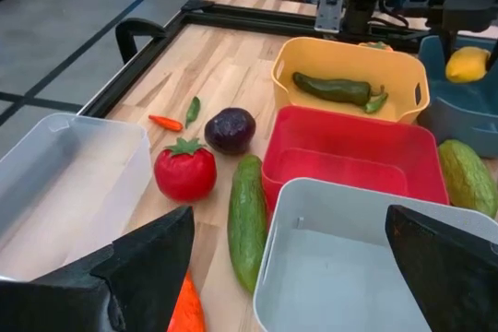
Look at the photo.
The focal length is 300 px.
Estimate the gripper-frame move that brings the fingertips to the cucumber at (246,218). left by 2.7 cm, down by 9.0 cm, forward by 16.4 cm
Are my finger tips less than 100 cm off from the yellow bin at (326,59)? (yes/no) yes
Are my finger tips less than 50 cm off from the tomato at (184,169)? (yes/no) yes
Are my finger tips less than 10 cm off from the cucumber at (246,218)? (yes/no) no
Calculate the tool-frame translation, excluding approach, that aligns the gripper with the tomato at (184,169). left by 9.2 cm, down by 5.0 cm
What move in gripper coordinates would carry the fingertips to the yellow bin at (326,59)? right by 9.3 cm, up by 5.8 cm, forward by 42.2 cm
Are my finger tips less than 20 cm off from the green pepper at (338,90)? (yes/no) no
